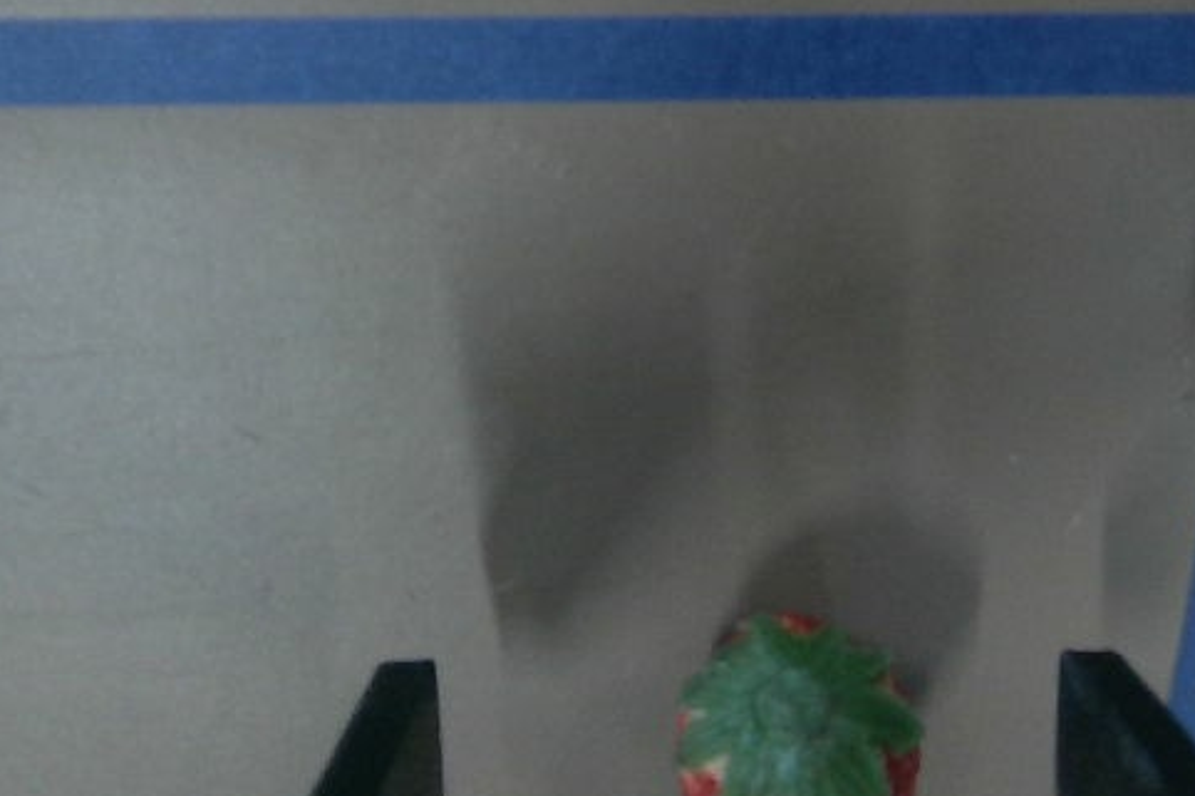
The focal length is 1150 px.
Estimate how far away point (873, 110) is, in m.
0.149
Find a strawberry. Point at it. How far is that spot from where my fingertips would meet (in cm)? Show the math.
Where the fingertips would meet: at (742, 696), depth ≈ 16.0 cm
Strawberry: at (797, 725), depth ≈ 14.5 cm
Ahead = object depth - fingertip depth = 14.5 - 16.0 = -1.5 cm
Right of the fingertips ≈ 0.6 cm
Down from the fingertips ≈ -0.2 cm
Total distance = √(ahead² + right² + down²) = √((-1.5)² + 0.6² + (-0.2)²) = 1.6 cm
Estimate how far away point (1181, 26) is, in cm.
14.7
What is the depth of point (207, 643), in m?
0.170
